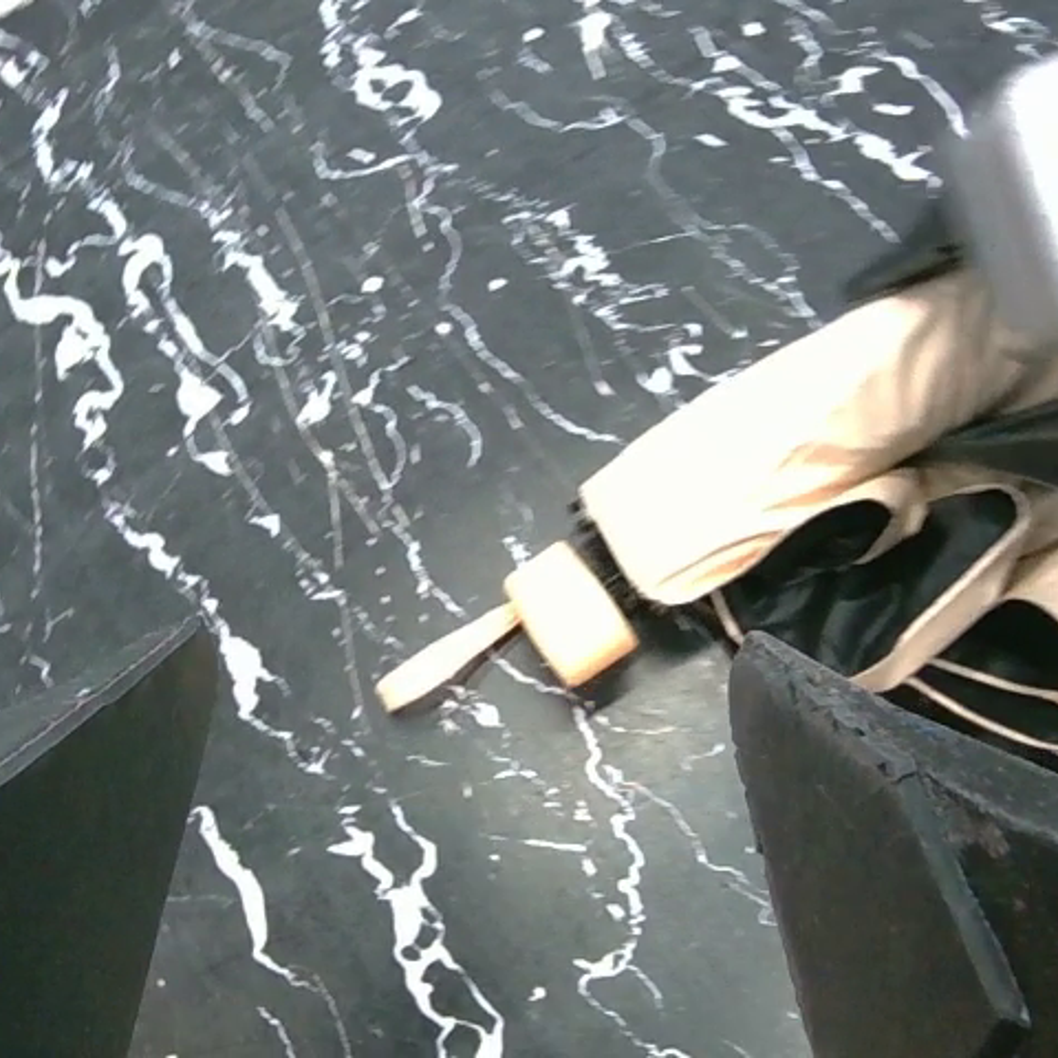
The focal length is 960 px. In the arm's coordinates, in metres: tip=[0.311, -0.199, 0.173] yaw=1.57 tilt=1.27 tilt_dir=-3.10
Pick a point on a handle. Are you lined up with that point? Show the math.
Handle: at (571, 613)
Spot straight below the gripper: (539, 787)
Error right in the image ≈ 0.012 m
Error up in the image ≈ 0.049 m
Image right, in the arm's axes = (cos(yaw), sin(yaw)) = (cos(1.57), sin(1.57)) = (0.001, 1.000)
Image up, in the arm's axes = (-sin(yaw), cos(yaw)) = (-1.000, 0.001)
Move = error right × image right + error up × image up = 0.012 × (0.001, 1.000) + 0.049 × (-1.000, 0.001) = (-0.049, 0.012) m
Goal = tip + move = (0.311, -0.199) + (-0.049, 0.012) = (0.262, -0.187) m
Length of the move = √((-0.049)² + 0.012²) = 0.050 m
Lined up (within 0.02 m)? 0.050 ≥ 0.02, so no
